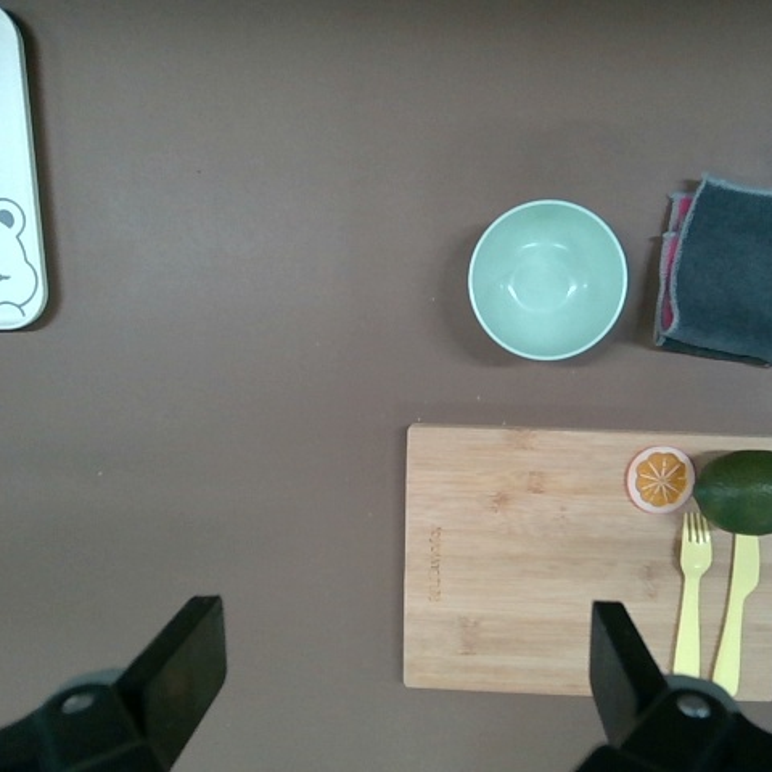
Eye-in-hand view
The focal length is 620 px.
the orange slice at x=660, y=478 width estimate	0.055m.
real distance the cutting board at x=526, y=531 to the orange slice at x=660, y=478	0.121m.
